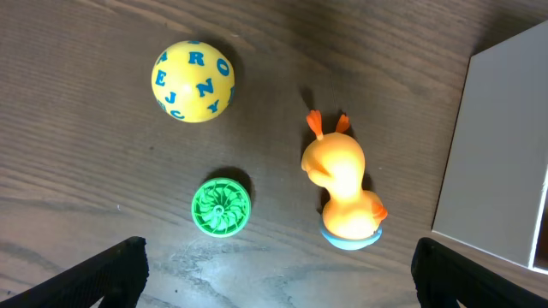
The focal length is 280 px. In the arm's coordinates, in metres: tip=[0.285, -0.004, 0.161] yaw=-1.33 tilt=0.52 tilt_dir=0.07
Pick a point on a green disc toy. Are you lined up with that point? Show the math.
Green disc toy: pixel (221, 201)
Spot straight below the gripper: (257, 198)
Error right in the picture ≈ -0.032 m
Error up in the picture ≈ 0.001 m
Picture right, in the arm's axes = (cos(yaw), sin(yaw)) = (cos(-1.33), sin(-1.33)) = (0.238, -0.971)
Picture up, in the arm's axes = (-sin(yaw), cos(yaw)) = (0.971, 0.238)
Move = error right × picture right + error up × picture up = -0.032 × (0.238, -0.971) + 0.001 × (0.971, 0.238) = (-0.007, 0.031) m
New position = tip + move = (0.285, -0.004) + (-0.007, 0.031) = (0.278, 0.027) m
Distance to move = √((-0.007)² + 0.031²) = 0.032 m
Lined up (within 0.02 m)? 0.032 ≥ 0.02, so no
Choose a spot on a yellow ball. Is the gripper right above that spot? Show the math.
Yellow ball: pixel (193, 71)
Spot straight below the gripper: (257, 198)
Error right in the picture ≈ -0.050 m
Error up in the picture ≈ 0.100 m
Picture right, in the arm's axes = (cos(yaw), sin(yaw)) = (cos(-1.33), sin(-1.33)) = (0.238, -0.971)
Picture up, in the arm's axes = (-sin(yaw), cos(yaw)) = (0.971, 0.238)
Move = error right × picture right + error up × picture up = -0.050 × (0.238, -0.971) + 0.100 × (0.971, 0.238) = (0.085, 0.072) m
New position = tip + move = (0.285, -0.004) + (0.085, 0.072) = (0.370, 0.068) m
Distance to move = √(0.085² + 0.072²) = 0.111 m
Lined up (within 0.02 m)? 0.111 ≥ 0.02, so no
